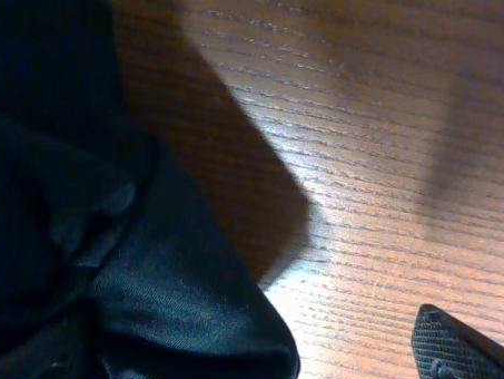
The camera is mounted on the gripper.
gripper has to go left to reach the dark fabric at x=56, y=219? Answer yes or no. yes
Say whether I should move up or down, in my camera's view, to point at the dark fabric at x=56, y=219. up
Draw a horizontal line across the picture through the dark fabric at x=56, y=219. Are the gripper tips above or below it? below
